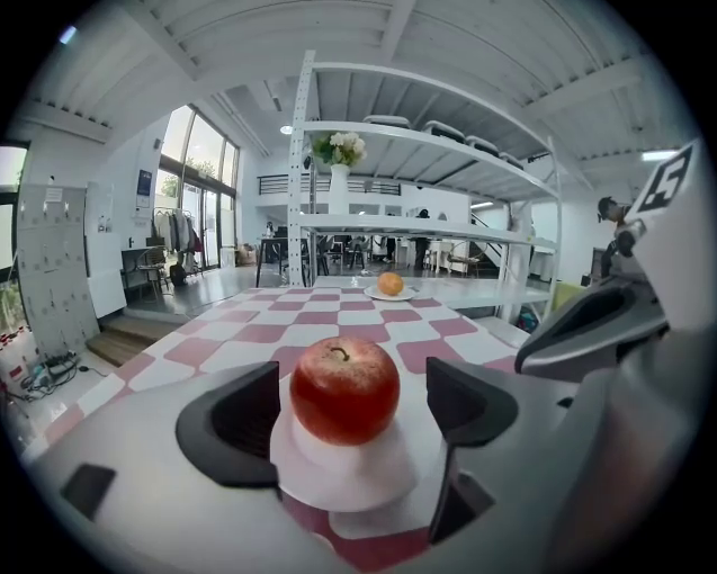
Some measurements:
For pixel 423,319 versus pixel 244,142, the deeper object is pixel 244,142.
The camera depth at pixel 382,179 is 120 cm.
Pixel 213,328 appears at a camera distance of 26 cm.
